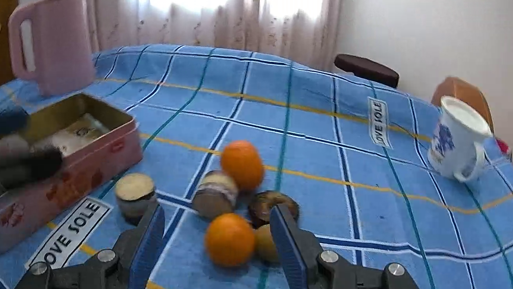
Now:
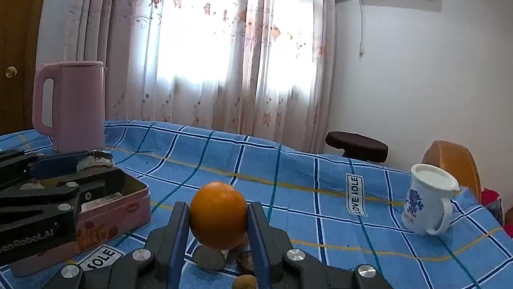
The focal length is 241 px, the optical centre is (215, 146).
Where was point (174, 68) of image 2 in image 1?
out of view
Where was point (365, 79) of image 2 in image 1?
[375, 4]
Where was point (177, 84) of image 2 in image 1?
[174, 8]
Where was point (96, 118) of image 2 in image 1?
[82, 52]
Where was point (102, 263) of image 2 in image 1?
[85, 222]
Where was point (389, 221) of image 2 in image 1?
[415, 157]
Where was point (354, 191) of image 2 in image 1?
[377, 118]
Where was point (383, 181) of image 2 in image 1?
[408, 111]
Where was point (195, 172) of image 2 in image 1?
[195, 95]
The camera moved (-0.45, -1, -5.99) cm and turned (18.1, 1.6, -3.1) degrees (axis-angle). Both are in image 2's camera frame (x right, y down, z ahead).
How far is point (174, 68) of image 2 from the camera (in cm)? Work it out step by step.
Match in image 1: out of view, so can't triangulate
Depth ≈ 128.2 cm
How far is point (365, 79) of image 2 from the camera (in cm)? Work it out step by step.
Match in image 1: (375, 4)
Lens distortion: too large to triangulate
Depth ≈ 207.0 cm
